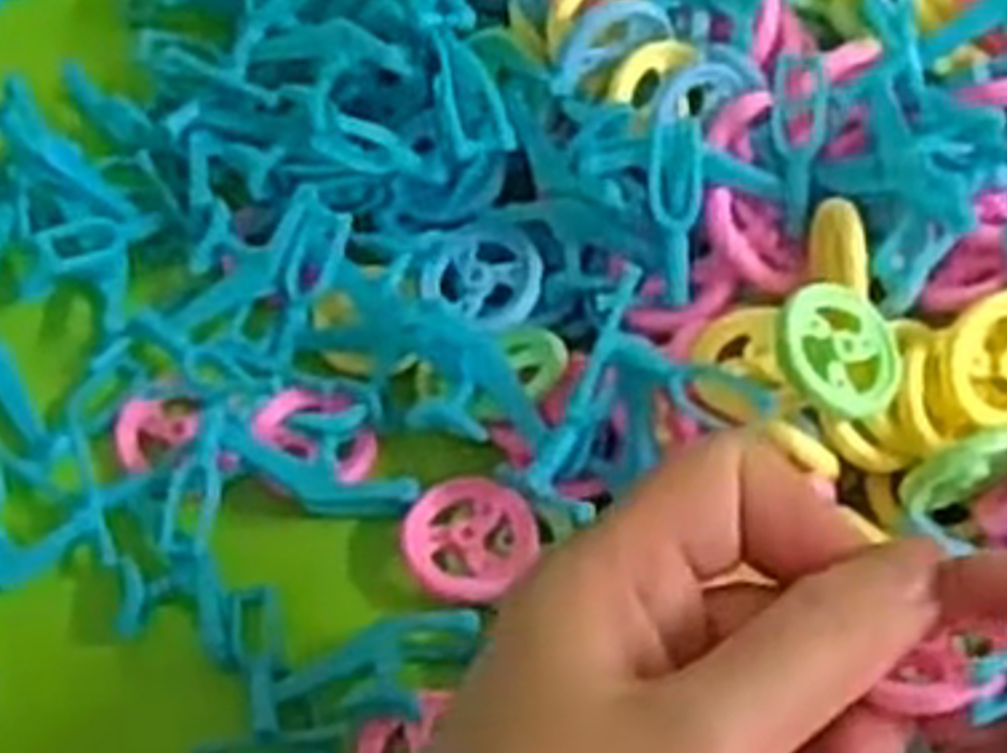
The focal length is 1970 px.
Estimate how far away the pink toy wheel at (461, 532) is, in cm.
43.8
